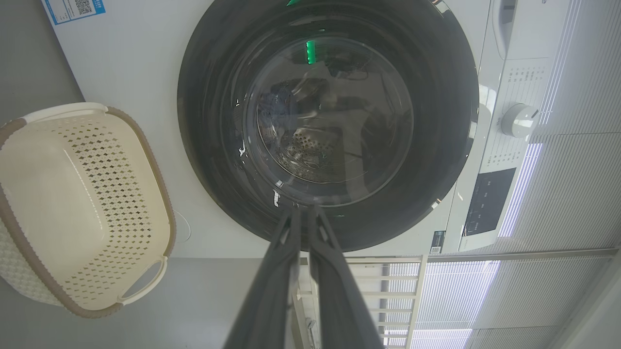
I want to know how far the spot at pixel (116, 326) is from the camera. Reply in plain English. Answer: The spot at pixel (116, 326) sits 45.1cm from the camera.
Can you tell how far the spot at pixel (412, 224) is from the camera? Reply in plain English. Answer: Measured from the camera, the spot at pixel (412, 224) is 42.5cm away.
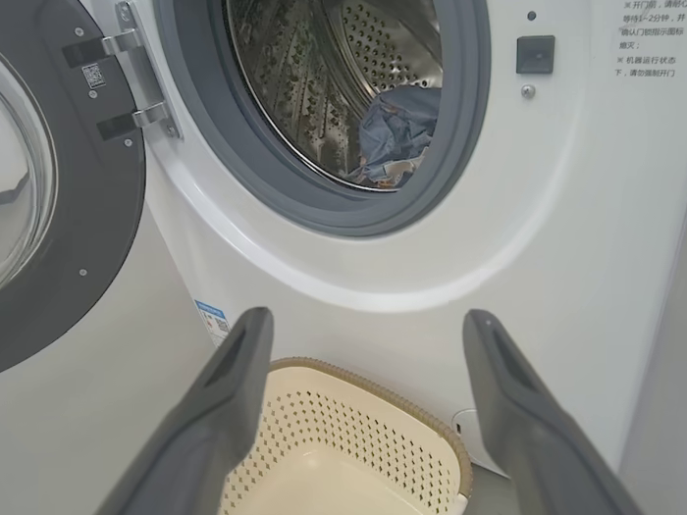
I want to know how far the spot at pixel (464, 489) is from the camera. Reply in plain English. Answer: The spot at pixel (464, 489) sits 37.8cm from the camera.
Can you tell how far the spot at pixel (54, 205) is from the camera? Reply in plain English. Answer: Measured from the camera, the spot at pixel (54, 205) is 45.8cm away.
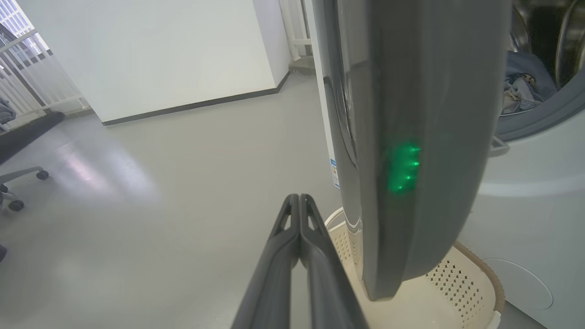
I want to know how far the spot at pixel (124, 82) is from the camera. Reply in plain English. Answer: The spot at pixel (124, 82) sits 185.5cm from the camera.
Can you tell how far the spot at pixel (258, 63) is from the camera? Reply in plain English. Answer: Measured from the camera, the spot at pixel (258, 63) is 165.5cm away.
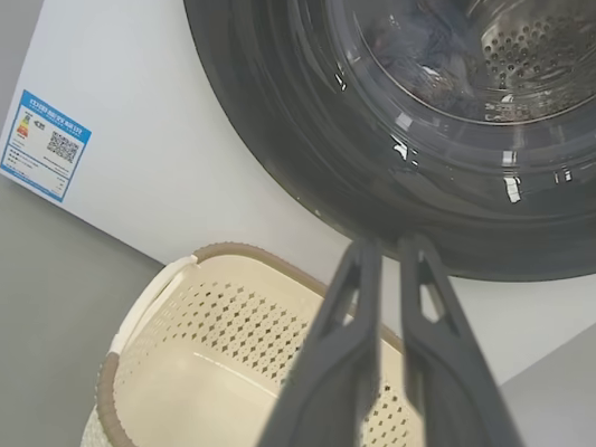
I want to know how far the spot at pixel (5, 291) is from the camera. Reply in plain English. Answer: The spot at pixel (5, 291) sits 53.5cm from the camera.
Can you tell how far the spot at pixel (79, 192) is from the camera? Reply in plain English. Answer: Measured from the camera, the spot at pixel (79, 192) is 56.9cm away.
